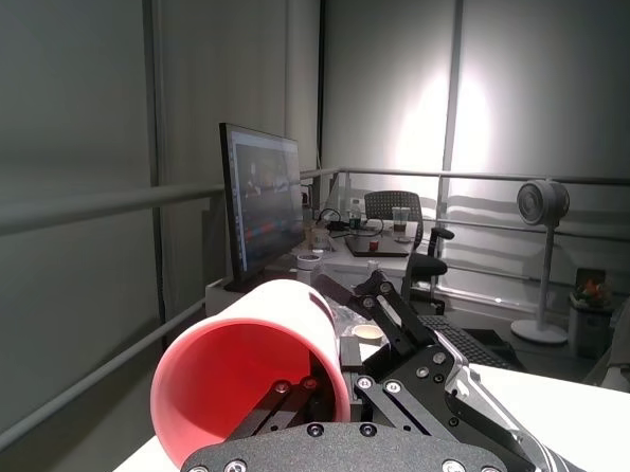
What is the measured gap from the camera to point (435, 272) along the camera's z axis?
2713 millimetres

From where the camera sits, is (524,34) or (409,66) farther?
(409,66)

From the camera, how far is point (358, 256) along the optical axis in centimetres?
153.5

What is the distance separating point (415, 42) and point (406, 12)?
0.703ft

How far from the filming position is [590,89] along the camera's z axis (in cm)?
244.6

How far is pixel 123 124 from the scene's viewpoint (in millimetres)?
1079

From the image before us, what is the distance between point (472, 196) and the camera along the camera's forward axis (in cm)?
283.7

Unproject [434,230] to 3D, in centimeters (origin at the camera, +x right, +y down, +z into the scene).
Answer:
(79.1, -3.9, 274.9)

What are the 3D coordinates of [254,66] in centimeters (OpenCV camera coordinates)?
(-27.2, -76.7, 185.8)

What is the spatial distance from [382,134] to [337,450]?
303.8cm

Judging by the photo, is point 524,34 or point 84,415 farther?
point 524,34

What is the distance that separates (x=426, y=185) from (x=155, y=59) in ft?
7.04

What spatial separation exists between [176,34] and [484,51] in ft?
6.92

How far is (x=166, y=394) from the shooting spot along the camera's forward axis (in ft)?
0.39

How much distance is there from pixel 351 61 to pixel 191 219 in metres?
2.11

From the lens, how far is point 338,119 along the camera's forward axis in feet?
10.12

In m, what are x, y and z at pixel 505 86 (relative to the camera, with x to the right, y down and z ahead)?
(1.210, -0.951, 2.615)

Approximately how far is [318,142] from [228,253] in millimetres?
1975

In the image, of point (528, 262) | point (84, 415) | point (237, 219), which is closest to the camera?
point (237, 219)

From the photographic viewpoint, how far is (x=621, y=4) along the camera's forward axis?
7.630ft

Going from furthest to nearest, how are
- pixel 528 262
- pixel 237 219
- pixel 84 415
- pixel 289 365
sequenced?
pixel 528 262 → pixel 84 415 → pixel 237 219 → pixel 289 365

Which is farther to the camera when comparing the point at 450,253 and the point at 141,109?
the point at 450,253

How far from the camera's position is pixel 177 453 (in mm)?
121
